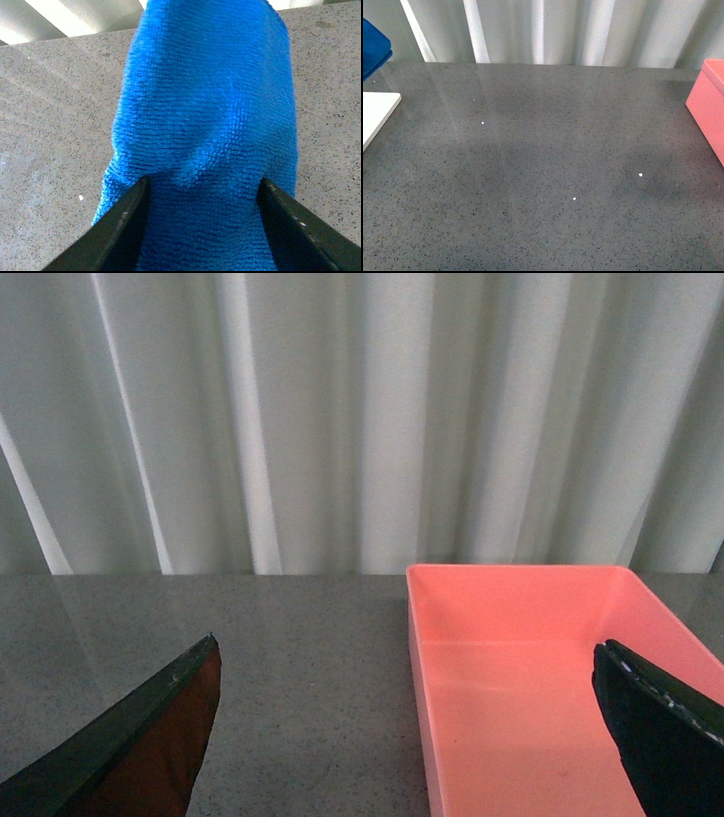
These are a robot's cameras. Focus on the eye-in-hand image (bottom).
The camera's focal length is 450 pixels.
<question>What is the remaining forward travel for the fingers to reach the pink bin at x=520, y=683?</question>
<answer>0.272 m</answer>
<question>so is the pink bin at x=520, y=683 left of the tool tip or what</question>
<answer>No</answer>
